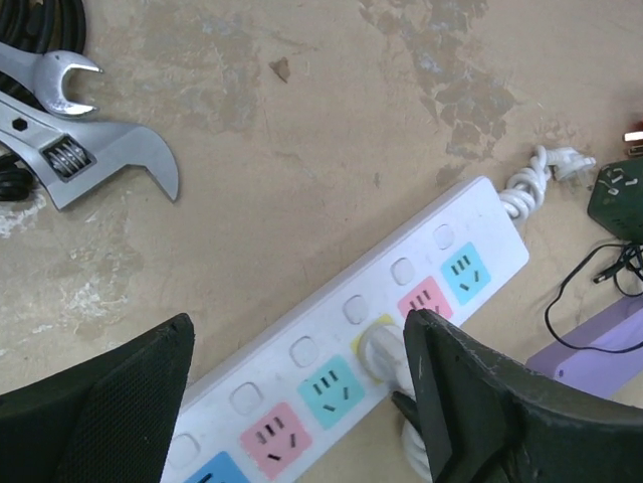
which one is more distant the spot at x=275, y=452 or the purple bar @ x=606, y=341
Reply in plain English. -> The purple bar @ x=606, y=341 is further.
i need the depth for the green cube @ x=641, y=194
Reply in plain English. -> 356 mm.
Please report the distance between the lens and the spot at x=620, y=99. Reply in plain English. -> Approximately 423 mm.
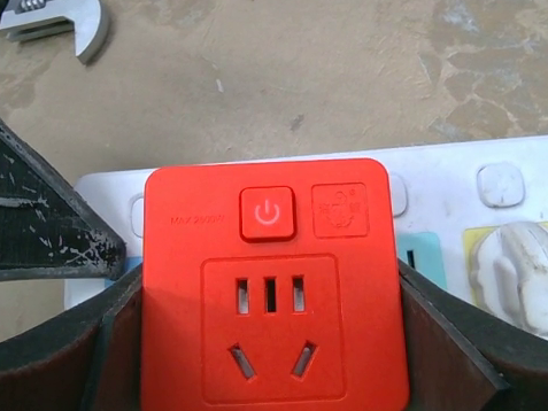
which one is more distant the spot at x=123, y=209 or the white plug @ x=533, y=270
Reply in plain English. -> The spot at x=123, y=209 is further.
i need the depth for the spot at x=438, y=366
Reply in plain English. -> 95 mm.
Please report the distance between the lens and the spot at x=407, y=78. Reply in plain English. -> Approximately 262 mm.
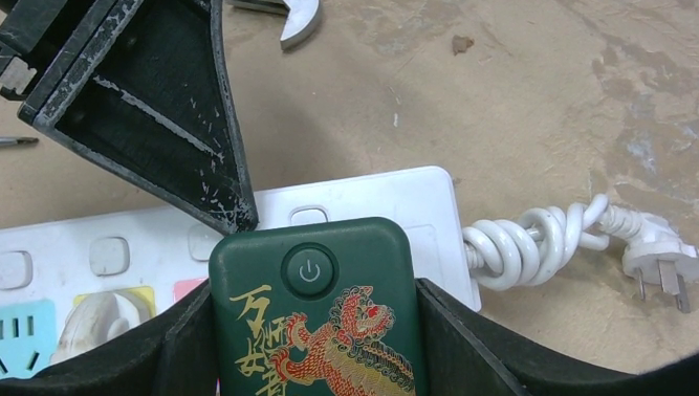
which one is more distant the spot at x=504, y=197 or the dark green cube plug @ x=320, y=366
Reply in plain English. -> The spot at x=504, y=197 is further.
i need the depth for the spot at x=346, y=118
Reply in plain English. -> 279 mm.
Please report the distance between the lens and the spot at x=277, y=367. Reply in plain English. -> Approximately 116 mm.
